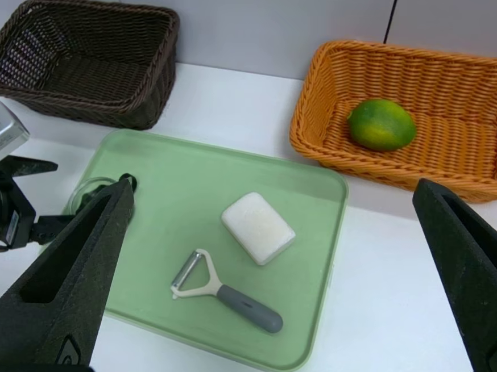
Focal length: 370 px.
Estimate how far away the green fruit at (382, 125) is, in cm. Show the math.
Actual size ≈ 8.1 cm
Edge pixels: (348, 125), (415, 125)
Size in pixels = 415 − 348 = 67 px
Distance = focal length × actual size / size in pixels = 370 × 8.1 / 67 = 44.7 cm
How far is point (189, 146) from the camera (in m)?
0.563
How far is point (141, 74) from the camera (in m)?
0.633
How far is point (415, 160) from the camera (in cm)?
49.7
